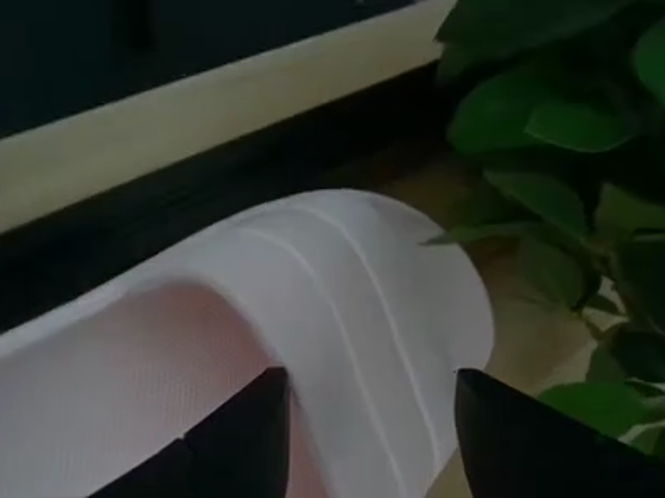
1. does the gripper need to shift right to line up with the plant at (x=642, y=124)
Yes
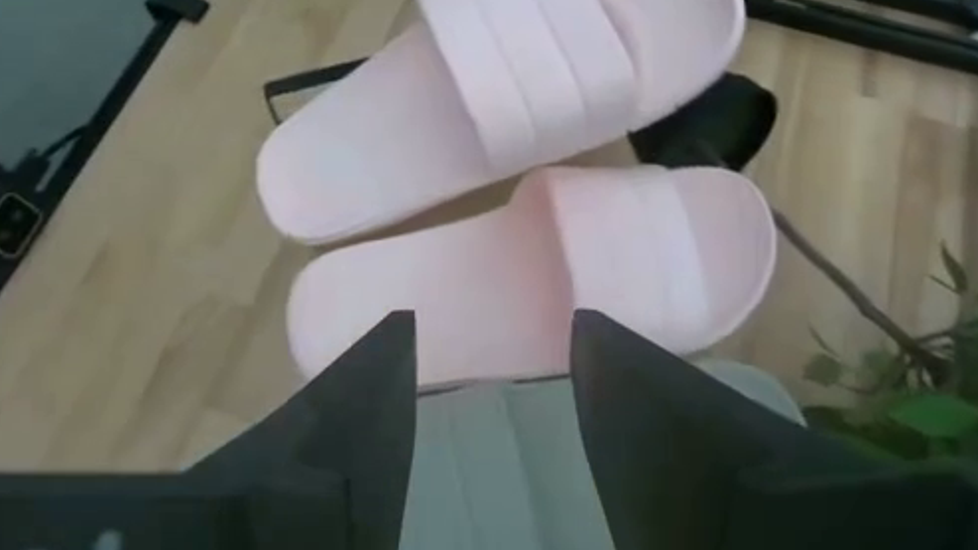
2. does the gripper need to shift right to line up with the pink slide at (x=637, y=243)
Yes
